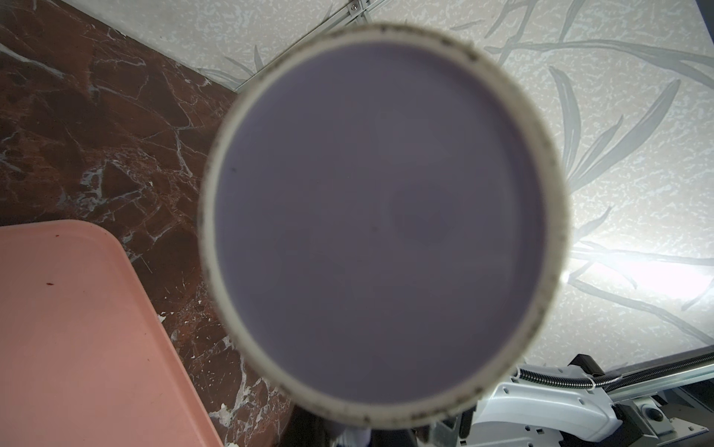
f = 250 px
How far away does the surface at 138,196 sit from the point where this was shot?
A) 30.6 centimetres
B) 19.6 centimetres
A)
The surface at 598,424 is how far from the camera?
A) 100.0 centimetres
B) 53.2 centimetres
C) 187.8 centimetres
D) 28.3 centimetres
D)
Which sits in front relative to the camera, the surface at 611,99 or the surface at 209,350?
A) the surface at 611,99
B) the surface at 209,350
B)
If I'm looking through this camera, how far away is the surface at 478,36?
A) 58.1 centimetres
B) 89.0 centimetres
A)
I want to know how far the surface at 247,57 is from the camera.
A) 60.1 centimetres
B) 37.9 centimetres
A)
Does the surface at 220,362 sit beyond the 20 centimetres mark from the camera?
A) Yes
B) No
A)
